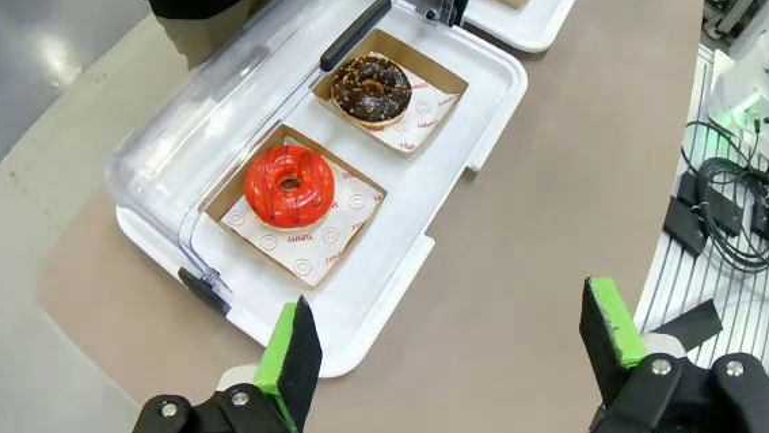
From the camera's viewpoint, the farther of the white paper liner located at (x=307, y=251) and the chocolate donut located at (x=370, y=88) is the chocolate donut.
Measured across, the red glazed donut located at (x=289, y=179) comes to 91 mm.
The distance from the camera to the red glazed donut located at (x=289, y=179) is 496 mm.
